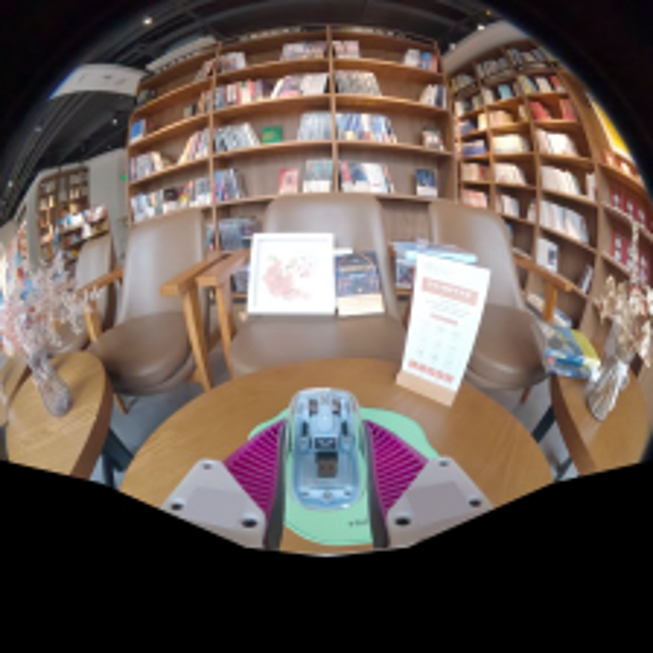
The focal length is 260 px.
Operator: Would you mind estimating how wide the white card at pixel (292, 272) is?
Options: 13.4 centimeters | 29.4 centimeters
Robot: 29.4 centimeters
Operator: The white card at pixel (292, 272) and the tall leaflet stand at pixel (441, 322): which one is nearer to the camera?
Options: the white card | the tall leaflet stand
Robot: the tall leaflet stand
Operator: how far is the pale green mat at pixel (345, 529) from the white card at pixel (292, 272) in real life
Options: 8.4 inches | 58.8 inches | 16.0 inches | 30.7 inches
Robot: 30.7 inches
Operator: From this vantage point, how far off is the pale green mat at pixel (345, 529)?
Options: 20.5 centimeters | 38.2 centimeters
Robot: 20.5 centimeters
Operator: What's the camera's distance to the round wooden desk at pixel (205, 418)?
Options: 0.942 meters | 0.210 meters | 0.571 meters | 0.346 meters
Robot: 0.346 meters
